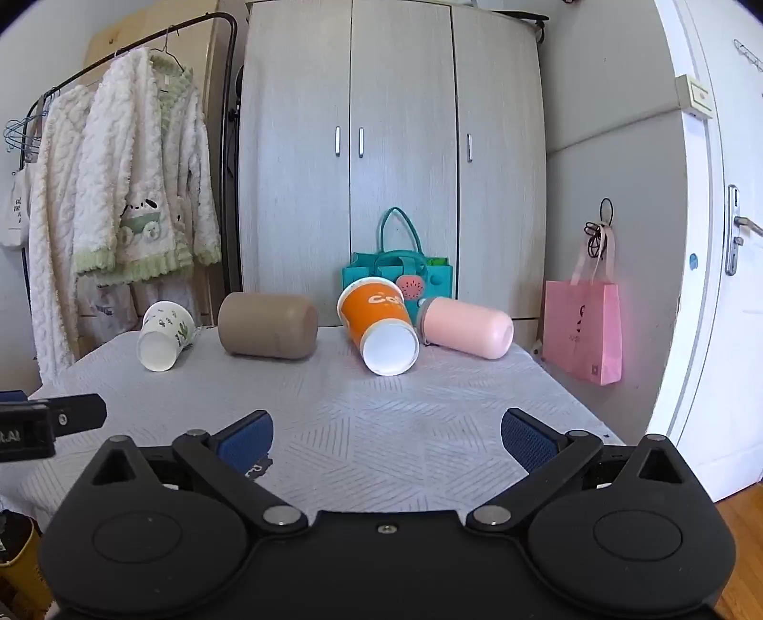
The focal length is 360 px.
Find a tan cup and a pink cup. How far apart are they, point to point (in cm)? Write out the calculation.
Tan cup: pixel (268, 332), depth ≈ 37.0 cm
Pink cup: pixel (470, 327), depth ≈ 40.5 cm
Gap across the image ≈ 22.4 cm
Depth gap = 40.5 - 37.0 = 3.5 cm
Total distance = sqrt(gap across the image^2 + depth gap^2) = sqrt(22.4^2 + 3.5^2) = 22.7 cm
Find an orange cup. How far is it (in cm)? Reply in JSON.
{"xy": [382, 325], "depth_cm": 34.7}
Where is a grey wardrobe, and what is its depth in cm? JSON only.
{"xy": [396, 158], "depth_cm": 100.3}
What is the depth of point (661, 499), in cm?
5.0
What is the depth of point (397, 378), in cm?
35.6
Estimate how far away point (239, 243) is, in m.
1.021
